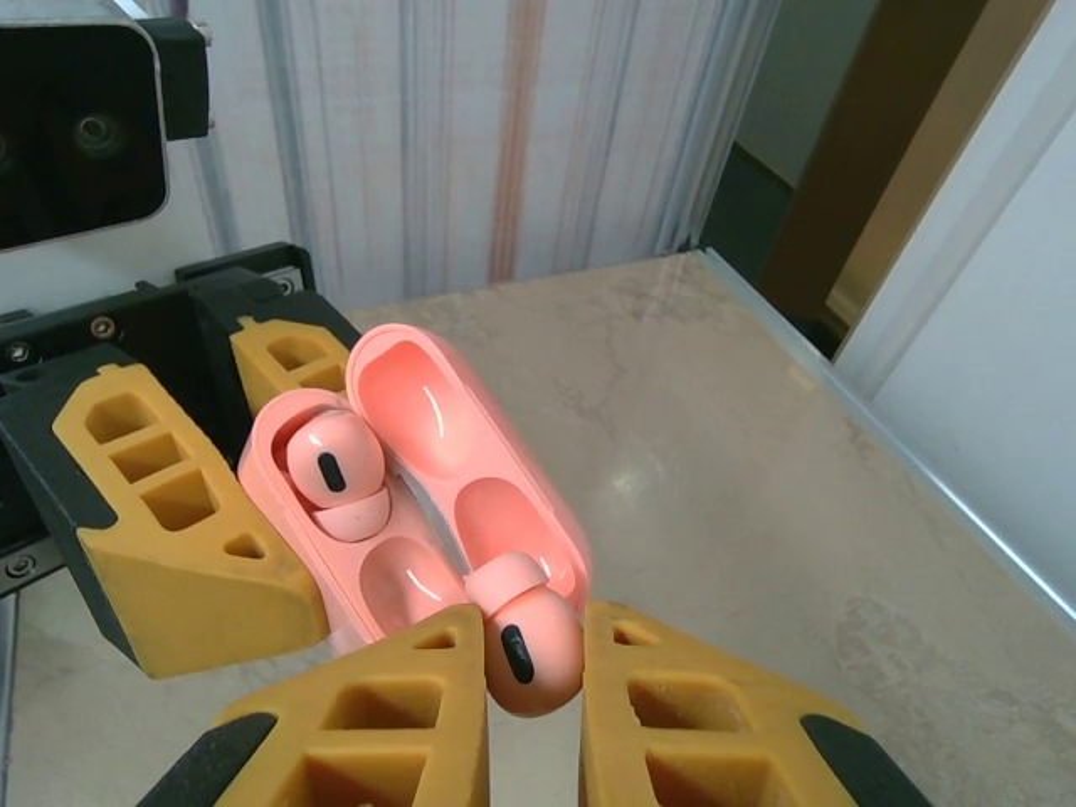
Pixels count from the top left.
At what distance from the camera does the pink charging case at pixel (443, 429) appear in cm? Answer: 11.8
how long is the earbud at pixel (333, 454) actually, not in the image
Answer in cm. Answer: 2.2
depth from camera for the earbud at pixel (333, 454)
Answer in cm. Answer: 10.6
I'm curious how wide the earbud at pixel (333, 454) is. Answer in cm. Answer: 1.5
